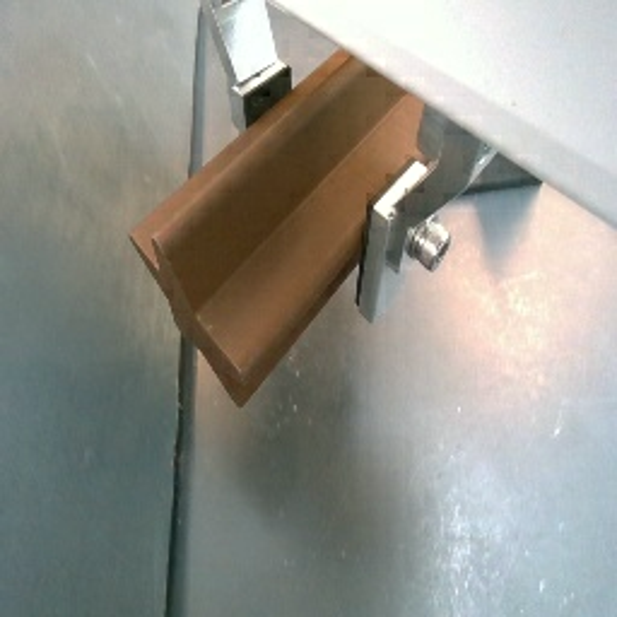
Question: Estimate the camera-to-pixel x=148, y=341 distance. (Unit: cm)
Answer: 17.3 centimetres

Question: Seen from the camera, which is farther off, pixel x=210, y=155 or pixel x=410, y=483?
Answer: pixel x=210, y=155

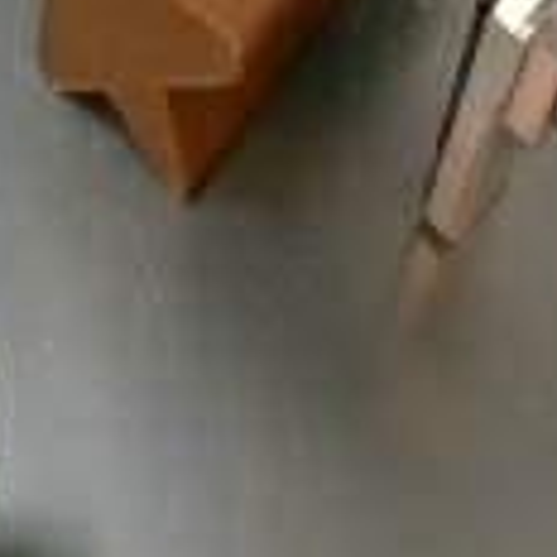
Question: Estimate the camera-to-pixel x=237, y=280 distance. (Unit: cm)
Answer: 12.4 centimetres

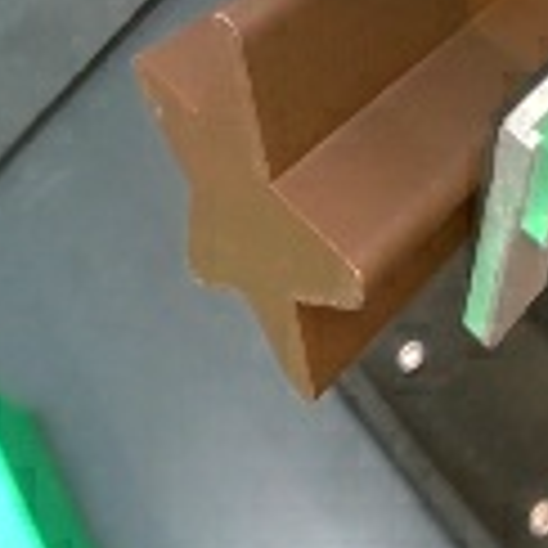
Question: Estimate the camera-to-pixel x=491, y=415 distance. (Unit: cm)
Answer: 29.1 centimetres

